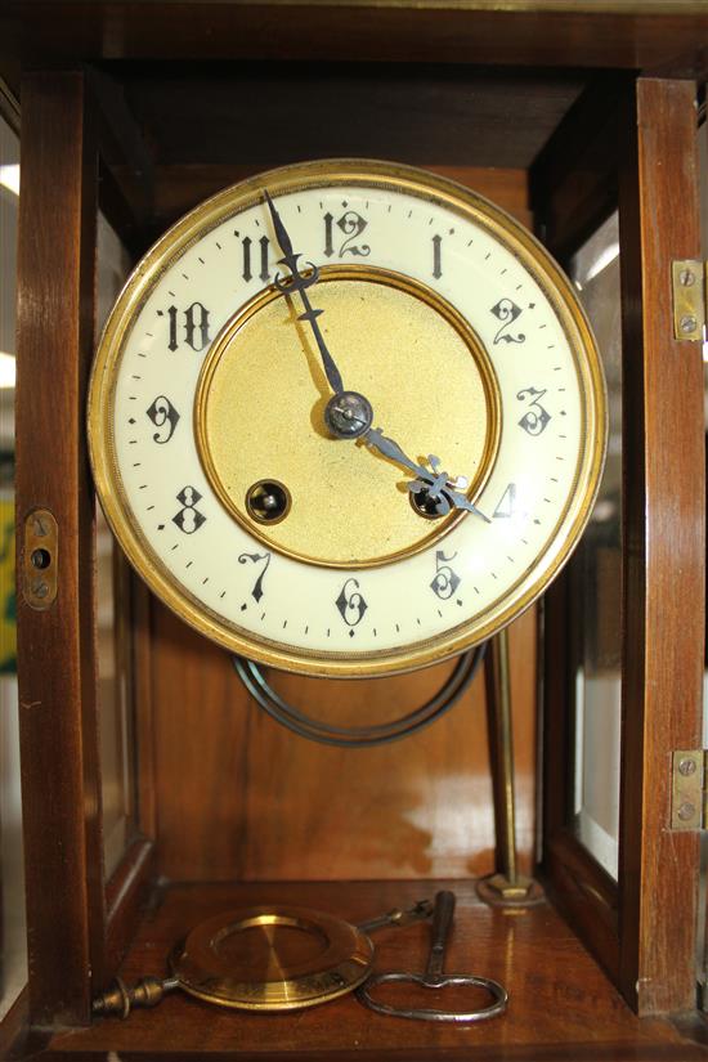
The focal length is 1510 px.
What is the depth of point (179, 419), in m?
0.451
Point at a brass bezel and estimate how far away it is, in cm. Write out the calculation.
Position in the image: (458, 206)
Edge pixels: (312, 673), (393, 164)
Size in the image = sqrt((393 - 312)^2 + (673 - 164)^2) = 515 px
Real size ≈ 15.3 cm
Distance from the camera = focal length * real size / size in the image = 1510 * 15.3 / 515 = 44.9 cm
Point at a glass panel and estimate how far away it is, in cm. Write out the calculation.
Position in the image: (112, 622)
Edge pixels: (102, 220), (117, 864)
Size in the image = sqrt((117 - 102)^2 + (864 - 220)^2) = 644 px
Real size ≈ 22.3 cm
Distance from the camera = focal length * real size / size in the image = 1510 * 22.3 / 644 = 52.3 cm
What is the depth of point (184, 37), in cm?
42.9
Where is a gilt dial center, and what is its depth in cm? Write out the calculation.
Position in the image: (319, 421)
Edge pixels: (216, 491), (476, 339)
Size in the image = sqrt((476 - 216)^2 + (491 - 339)^2) = 301 px
Real size ≈ 9.1 cm
Distance from the camera = focal length * real size / size in the image = 1510 * 9.1 / 301 = 45.7 cm
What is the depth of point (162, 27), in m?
0.423
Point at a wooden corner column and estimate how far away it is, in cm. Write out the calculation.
Position in the image: (68, 561)
Edge pixels: (55, 79), (62, 1018)
Size in the image = sqrt((62 - 55)^2 + (1018 - 79)^2) = 939 px
Real size ≈ 27.0 cm
Distance from the camera = focal length * real size / size in the image = 1510 * 27.0 / 939 = 43.4 cm
